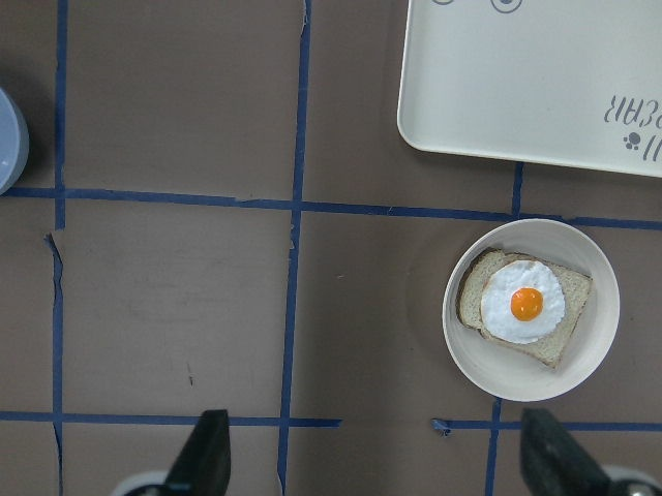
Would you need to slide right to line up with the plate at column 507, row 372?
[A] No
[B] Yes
B
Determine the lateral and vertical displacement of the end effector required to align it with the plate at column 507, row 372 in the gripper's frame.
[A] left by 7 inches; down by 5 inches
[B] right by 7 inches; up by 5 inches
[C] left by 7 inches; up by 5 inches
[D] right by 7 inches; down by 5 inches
D
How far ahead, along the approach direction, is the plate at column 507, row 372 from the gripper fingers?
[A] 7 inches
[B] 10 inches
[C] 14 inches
C
